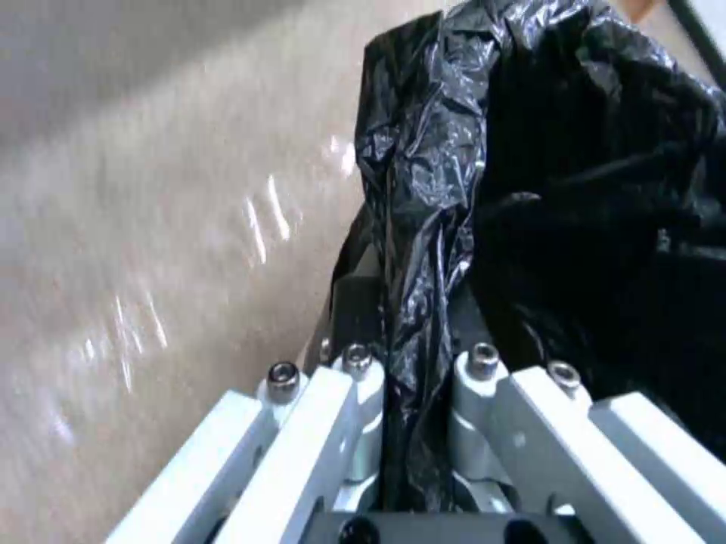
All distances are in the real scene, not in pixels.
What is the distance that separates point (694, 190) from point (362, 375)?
0.168 metres

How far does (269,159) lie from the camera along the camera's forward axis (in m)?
0.389

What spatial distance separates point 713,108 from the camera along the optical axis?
0.148 meters

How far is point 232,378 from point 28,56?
27.8cm

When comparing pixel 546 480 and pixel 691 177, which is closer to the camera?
pixel 546 480

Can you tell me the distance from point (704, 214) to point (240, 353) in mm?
314

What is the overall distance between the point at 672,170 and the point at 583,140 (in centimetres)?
3.8

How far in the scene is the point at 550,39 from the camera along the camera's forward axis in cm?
14.9

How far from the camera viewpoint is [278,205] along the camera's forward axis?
379mm

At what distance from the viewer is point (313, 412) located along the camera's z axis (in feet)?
0.261

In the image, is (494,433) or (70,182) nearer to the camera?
(494,433)

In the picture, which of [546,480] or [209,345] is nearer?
[546,480]

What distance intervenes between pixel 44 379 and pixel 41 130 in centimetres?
16.0

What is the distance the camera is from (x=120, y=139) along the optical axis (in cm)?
33.3

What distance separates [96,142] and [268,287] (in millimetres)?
177

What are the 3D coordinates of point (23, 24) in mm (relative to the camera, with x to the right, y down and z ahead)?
(-303, -166, 330)

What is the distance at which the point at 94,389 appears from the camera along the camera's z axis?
277mm

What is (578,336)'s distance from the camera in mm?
212

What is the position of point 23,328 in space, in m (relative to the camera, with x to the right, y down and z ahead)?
(-0.249, 0.031, 0.270)

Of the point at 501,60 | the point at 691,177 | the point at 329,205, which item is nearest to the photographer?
the point at 501,60

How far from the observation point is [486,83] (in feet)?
0.417

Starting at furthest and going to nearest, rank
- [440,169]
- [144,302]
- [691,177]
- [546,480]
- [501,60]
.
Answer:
[144,302]
[691,177]
[501,60]
[440,169]
[546,480]

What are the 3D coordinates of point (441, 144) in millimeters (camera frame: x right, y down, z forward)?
(24, -29, 113)
